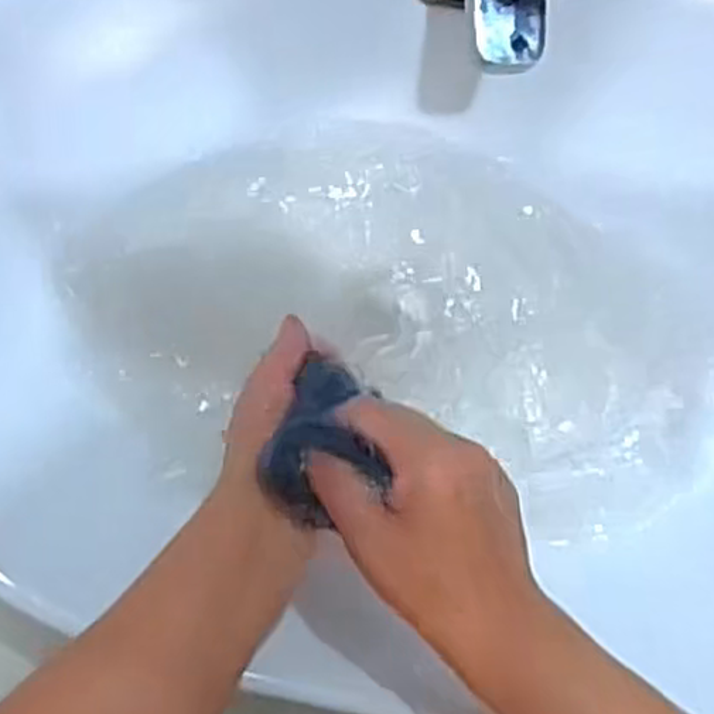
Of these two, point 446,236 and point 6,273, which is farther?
point 446,236

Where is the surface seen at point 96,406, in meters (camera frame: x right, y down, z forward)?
(-0.149, 0.028, 0.537)

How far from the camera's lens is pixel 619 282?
59.6 cm

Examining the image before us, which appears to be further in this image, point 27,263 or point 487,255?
point 487,255

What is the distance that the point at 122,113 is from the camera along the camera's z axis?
1.758 ft

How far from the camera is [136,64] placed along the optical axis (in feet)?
1.746

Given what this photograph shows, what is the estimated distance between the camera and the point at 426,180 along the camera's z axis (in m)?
0.591

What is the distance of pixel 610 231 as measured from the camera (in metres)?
0.595

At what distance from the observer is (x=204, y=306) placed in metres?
0.570

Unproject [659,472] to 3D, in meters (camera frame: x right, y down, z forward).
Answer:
(0.169, 0.064, 0.592)

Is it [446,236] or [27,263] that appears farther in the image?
[446,236]

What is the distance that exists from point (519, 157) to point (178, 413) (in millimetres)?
257

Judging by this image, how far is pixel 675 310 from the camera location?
1.937ft

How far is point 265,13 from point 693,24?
239 mm

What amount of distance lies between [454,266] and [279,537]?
8.78 inches

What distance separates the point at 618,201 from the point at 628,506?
0.177 meters

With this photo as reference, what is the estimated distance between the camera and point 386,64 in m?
0.570

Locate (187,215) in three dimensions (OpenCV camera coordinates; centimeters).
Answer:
(-10.2, -8.6, 56.5)

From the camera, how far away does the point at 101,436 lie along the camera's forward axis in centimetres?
53.7

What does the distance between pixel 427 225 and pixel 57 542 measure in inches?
11.25

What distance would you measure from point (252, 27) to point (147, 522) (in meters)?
0.295
